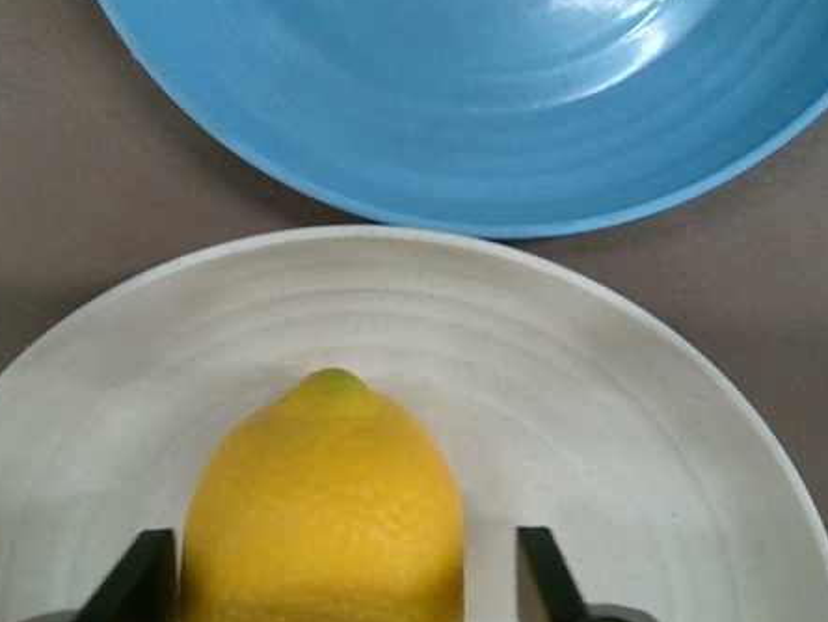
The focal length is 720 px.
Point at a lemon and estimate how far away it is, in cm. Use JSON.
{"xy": [324, 567], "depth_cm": 13.3}
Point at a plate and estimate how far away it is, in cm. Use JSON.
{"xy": [633, 397], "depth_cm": 16.2}
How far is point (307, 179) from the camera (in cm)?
14.7
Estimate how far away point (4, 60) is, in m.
0.174
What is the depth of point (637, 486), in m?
0.169
